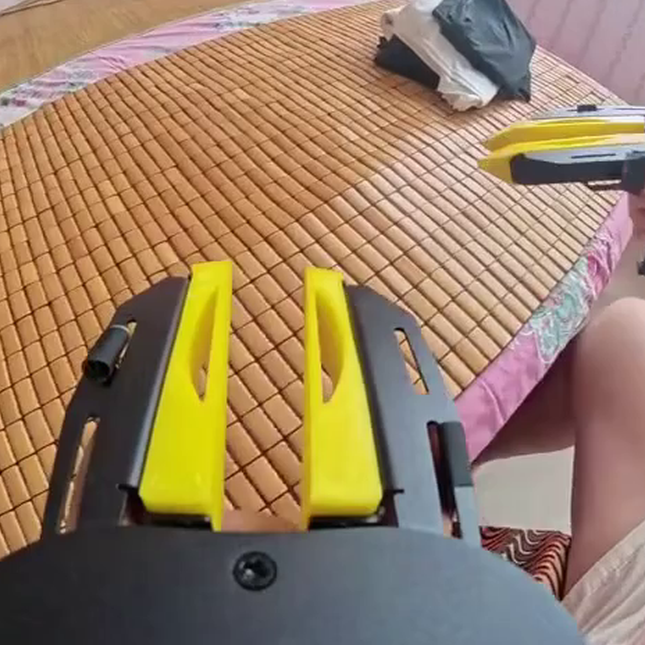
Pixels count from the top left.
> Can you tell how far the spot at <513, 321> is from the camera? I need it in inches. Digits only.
15.3
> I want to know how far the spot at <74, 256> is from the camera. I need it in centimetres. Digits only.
37.2
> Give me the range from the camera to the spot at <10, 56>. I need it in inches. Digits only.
23.1
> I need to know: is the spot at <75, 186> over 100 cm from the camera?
No
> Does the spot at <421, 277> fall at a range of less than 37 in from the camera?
Yes
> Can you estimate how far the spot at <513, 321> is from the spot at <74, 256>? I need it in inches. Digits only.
18.8
